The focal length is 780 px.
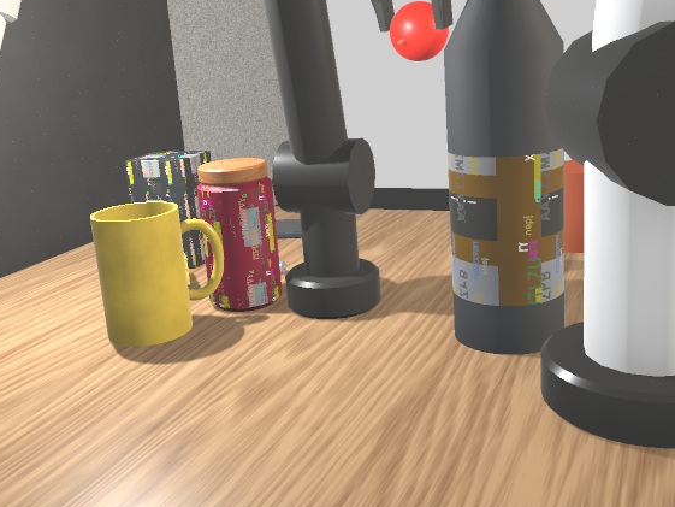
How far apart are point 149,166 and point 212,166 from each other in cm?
18.4

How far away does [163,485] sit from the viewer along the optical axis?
466 mm

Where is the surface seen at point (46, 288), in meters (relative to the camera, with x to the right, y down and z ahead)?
(-0.328, 0.039, 0.870)

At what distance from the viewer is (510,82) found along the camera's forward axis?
555mm

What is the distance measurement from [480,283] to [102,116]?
0.674 m

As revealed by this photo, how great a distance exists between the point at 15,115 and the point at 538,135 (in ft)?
2.141

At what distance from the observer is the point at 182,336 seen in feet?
2.290

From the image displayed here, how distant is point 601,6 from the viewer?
0.457 m

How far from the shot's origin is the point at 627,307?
47.9 cm

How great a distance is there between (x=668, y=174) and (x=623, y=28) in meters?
0.086

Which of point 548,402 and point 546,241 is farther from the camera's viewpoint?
point 546,241

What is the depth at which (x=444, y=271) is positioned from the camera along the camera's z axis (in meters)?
0.827

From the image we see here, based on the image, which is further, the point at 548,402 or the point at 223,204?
the point at 223,204

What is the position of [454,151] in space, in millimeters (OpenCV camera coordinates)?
(89, -78, 598)

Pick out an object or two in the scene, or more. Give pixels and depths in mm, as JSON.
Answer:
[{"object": "bottle", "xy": [504, 161], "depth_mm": 571}, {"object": "jar", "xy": [241, 233], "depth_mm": 723}, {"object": "mug", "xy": [148, 271], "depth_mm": 667}]

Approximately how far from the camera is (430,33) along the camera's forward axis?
92.3 centimetres

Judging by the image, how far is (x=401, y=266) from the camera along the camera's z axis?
854mm
